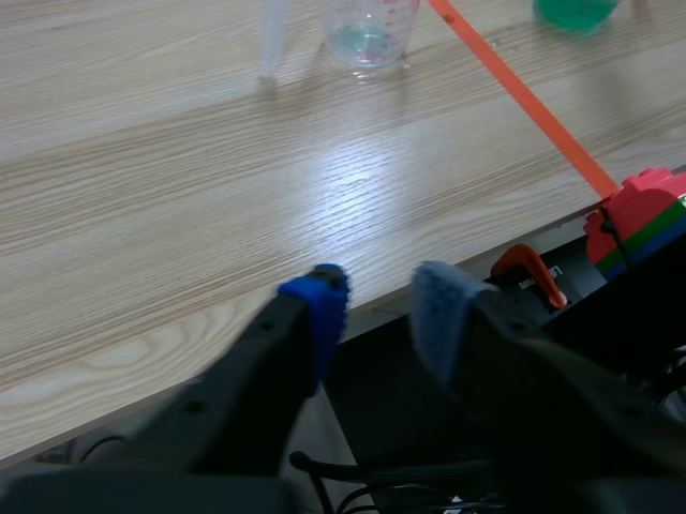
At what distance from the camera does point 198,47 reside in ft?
1.186

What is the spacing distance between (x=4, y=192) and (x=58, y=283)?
8.6 centimetres

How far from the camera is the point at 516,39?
15.50 inches

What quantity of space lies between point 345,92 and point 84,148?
20.4cm

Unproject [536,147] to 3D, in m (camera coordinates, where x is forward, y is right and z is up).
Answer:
(0.335, 0.152, 0.094)

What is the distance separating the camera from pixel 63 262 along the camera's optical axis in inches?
10.46

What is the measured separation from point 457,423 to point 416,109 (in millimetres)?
320

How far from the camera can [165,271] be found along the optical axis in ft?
0.879

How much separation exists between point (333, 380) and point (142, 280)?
26.5 cm

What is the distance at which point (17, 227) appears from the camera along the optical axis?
0.274 meters

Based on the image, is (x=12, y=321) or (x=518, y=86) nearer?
(x=12, y=321)

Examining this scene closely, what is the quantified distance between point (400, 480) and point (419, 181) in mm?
283

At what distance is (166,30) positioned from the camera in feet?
1.212

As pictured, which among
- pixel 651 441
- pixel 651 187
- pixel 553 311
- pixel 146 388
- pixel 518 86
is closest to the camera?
pixel 651 441

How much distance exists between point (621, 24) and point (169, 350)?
505mm

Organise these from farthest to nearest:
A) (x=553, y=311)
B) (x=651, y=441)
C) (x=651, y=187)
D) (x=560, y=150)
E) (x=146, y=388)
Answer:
(x=553, y=311) > (x=560, y=150) > (x=651, y=187) > (x=146, y=388) > (x=651, y=441)

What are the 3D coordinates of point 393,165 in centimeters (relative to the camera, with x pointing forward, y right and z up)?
(31.7, 3.6, 7.5)

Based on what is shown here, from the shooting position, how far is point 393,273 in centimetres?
27.8

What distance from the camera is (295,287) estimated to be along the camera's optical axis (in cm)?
12.2

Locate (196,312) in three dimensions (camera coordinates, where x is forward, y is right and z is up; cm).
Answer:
(25.8, -9.2, -2.9)

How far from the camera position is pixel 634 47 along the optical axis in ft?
1.309

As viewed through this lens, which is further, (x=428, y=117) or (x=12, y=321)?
(x=428, y=117)
